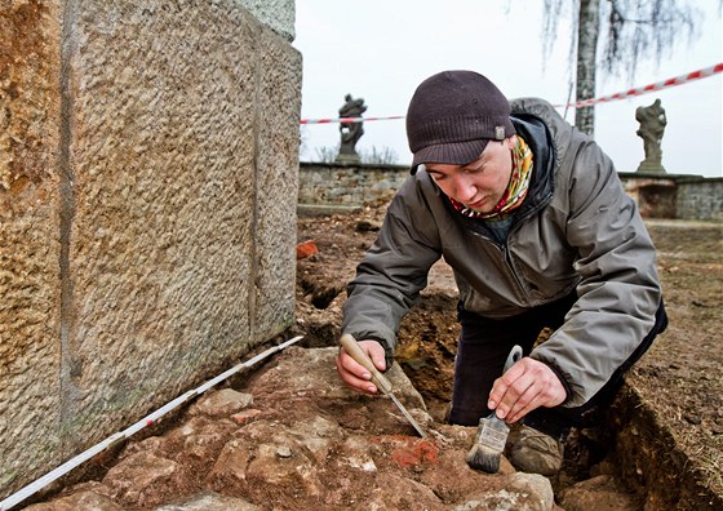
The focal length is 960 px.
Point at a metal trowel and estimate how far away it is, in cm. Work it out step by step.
Location: (376, 377)
Edges: (342, 336), (424, 436)
Size in the image = √((424 - 342)² + (436 - 336)²) = 129 px
Physical size ≈ 24.7 cm
Depth = focal length × physical size / size in the image = 960 × 24.7 / 129 = 183.8 cm
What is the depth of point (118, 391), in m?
1.664
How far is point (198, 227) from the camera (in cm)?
182.5
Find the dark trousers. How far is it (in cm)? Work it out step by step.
Location: (496, 350)
Edges: (455, 370), (664, 329)
Size in the image = √((664 - 455)² + (370 - 329)²) = 213 px
Physical size ≈ 53.5 cm
Depth = focal length × physical size / size in the image = 960 × 53.5 / 213 = 241.1 cm
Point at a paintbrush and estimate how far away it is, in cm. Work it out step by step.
Location: (492, 432)
Edges: (482, 470), (517, 346)
Size in the image = √((517 - 482)² + (470 - 346)²) = 129 px
Physical size ≈ 22.4 cm
Depth = focal length × physical size / size in the image = 960 × 22.4 / 129 = 166.7 cm
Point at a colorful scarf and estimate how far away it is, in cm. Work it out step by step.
Location: (513, 187)
Edges: (480, 217), (531, 151)
Size in the image = √((531 - 480)² + (217 - 151)²) = 83 px
Physical size ≈ 16.5 cm
Depth = focal length × physical size / size in the image = 960 × 16.5 / 83 = 190.8 cm
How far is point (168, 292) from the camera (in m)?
1.754
